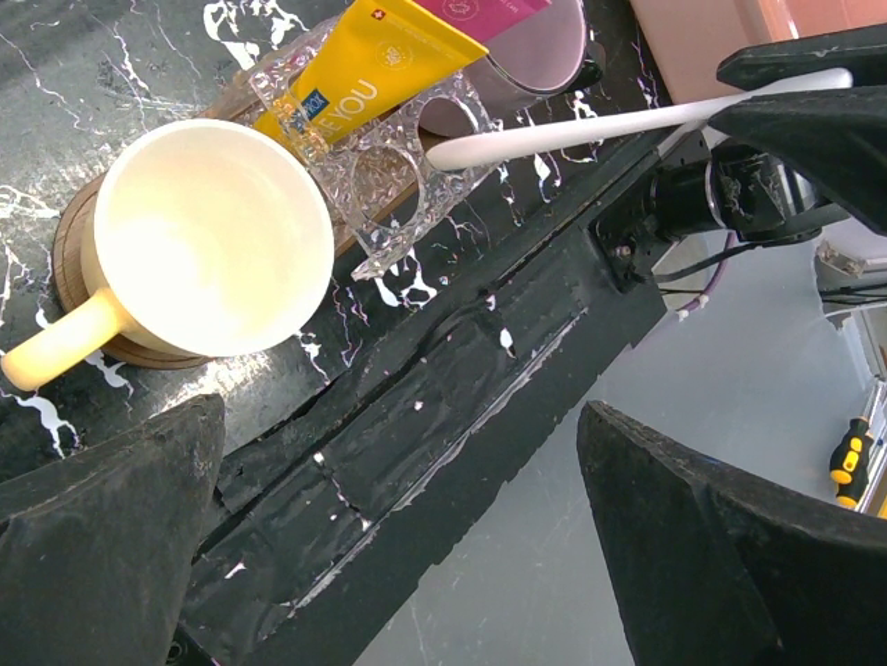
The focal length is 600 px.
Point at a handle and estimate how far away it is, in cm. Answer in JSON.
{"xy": [97, 319], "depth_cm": 18.5}
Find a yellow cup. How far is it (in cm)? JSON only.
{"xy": [208, 232], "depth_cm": 21.5}
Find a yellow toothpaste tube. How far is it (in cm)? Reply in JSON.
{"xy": [391, 52], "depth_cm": 20.6}
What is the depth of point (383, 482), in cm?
38.5
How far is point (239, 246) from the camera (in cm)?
22.3
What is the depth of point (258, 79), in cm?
23.0
